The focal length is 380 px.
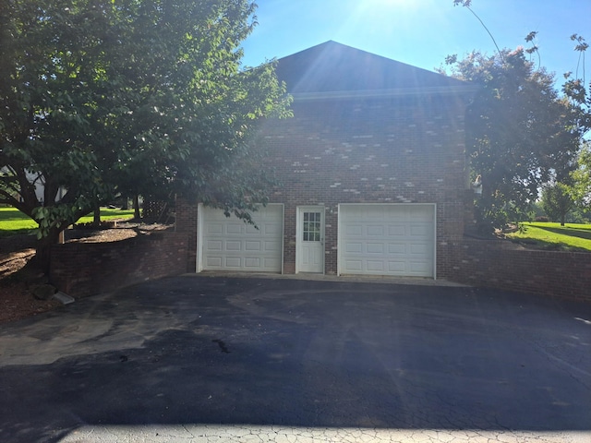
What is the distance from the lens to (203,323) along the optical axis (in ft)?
20.8

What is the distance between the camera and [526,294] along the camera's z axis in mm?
9102

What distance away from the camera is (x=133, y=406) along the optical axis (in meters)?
3.51

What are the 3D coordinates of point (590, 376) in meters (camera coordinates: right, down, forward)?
(3.36, 1.76, 4.35)

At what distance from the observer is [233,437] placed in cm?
305

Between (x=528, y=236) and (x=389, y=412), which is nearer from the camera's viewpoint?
(x=389, y=412)

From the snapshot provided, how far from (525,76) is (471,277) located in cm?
920

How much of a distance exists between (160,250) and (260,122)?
4.77 meters

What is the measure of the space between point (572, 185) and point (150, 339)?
18887mm

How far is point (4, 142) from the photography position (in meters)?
6.09

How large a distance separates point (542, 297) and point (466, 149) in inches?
287

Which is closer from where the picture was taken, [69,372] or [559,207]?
[69,372]

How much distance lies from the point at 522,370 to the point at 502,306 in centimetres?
375

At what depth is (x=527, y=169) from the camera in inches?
576

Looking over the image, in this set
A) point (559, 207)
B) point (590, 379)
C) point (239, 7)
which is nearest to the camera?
point (590, 379)

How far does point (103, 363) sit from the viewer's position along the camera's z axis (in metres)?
4.57

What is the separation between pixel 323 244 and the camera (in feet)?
39.1

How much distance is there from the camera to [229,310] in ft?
23.9

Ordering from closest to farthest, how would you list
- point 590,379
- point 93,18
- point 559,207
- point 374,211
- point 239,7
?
point 590,379 → point 93,18 → point 239,7 → point 374,211 → point 559,207

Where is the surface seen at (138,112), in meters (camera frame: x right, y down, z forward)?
(-2.59, -1.80, 6.27)

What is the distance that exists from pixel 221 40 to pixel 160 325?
19.2 ft

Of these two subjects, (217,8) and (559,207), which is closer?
(217,8)

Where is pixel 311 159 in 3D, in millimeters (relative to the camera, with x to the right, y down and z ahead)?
(509, -1962, 12016)
